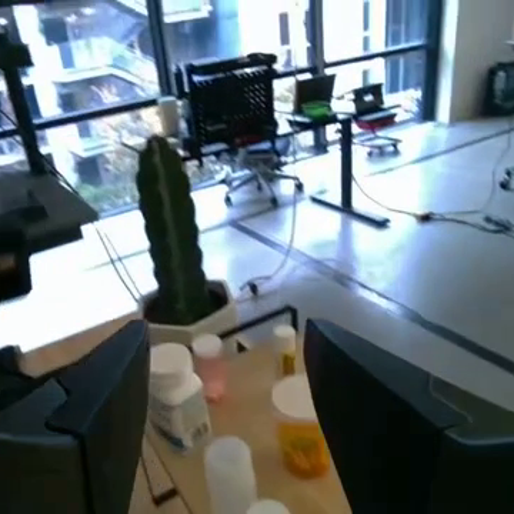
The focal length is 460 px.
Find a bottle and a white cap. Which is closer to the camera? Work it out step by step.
Bottle: pixel (179, 414), depth ≈ 36.5 cm
White cap: pixel (207, 343), depth ≈ 42.0 cm
Depths: 36.5 < 42.0
Closer to the camera: bottle
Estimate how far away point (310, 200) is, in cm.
357.7
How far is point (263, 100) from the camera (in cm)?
241.7
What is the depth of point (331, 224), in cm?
314.3
